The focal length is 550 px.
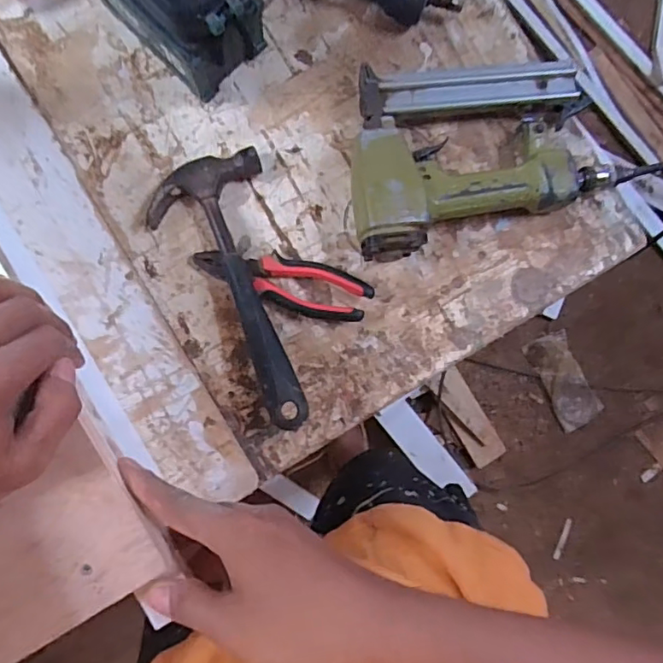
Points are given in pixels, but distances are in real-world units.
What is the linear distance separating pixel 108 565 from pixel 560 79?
537 millimetres

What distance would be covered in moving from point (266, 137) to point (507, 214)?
0.240 meters

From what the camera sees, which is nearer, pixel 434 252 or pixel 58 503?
pixel 58 503

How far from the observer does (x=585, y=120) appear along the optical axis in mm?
1384

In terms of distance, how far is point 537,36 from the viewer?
4.220 feet

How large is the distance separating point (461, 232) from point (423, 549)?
0.948ft

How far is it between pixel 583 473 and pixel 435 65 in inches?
44.49

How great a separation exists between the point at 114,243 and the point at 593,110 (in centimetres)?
129.8

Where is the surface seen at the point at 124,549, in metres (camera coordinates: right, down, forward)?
(-0.119, 0.125, 0.317)

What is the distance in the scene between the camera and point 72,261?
0.496 meters

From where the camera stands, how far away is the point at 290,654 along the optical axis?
0.263 m

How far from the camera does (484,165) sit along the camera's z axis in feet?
1.729

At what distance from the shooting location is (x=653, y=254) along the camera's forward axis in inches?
52.83

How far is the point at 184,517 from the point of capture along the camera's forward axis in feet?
0.991

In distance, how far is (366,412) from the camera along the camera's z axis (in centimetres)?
51.4

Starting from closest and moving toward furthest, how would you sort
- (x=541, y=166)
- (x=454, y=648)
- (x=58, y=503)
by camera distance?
(x=454, y=648), (x=58, y=503), (x=541, y=166)

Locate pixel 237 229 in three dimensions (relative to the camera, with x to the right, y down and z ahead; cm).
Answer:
(-8.7, -9.5, 51.5)

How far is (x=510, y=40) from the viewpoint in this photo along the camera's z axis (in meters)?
0.531

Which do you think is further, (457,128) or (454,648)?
(457,128)

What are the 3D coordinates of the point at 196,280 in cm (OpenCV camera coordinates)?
(-12.4, -4.7, 50.9)

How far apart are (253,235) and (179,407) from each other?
6.75 inches

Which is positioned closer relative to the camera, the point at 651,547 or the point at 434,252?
the point at 434,252

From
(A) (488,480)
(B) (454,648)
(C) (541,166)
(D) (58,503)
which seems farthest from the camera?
(A) (488,480)
